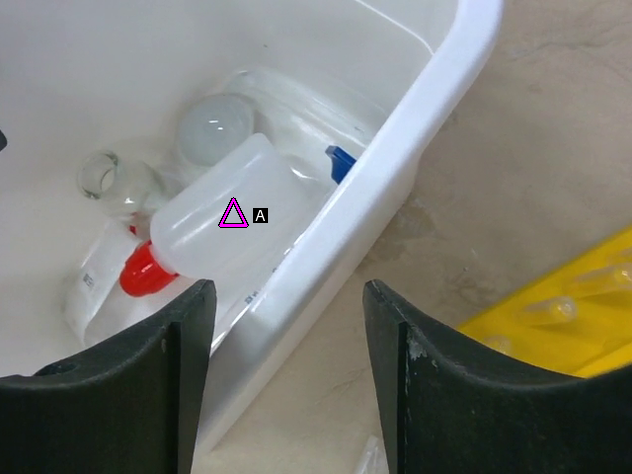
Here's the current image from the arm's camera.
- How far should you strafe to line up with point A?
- 3.9cm left, more or less.
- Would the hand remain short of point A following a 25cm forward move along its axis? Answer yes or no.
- No.
